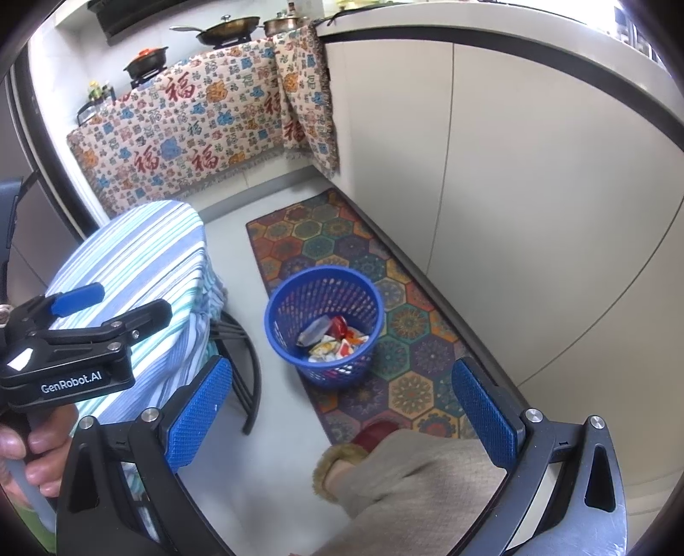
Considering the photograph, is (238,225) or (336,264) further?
(238,225)

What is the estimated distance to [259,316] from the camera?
33.65 inches

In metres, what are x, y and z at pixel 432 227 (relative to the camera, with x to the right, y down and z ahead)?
(0.234, -0.137, 0.622)

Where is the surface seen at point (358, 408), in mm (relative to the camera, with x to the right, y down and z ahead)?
(49, 331, 639)

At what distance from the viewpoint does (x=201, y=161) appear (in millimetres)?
955

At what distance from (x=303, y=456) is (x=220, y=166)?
1.16 m

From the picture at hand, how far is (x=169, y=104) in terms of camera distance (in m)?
0.70

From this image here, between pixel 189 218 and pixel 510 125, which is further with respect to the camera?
pixel 189 218

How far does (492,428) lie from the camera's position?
6.7cm

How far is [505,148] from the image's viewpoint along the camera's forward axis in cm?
32.1

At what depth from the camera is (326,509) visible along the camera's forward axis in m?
0.48

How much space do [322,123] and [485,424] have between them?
98.2cm

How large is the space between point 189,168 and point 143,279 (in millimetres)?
824

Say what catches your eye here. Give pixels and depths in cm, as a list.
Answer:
- rug (342,240): 103.4 cm

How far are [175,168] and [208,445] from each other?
1.08m

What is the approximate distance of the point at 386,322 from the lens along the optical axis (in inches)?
31.11

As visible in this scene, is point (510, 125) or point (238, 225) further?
point (238, 225)

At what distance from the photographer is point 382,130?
0.61m
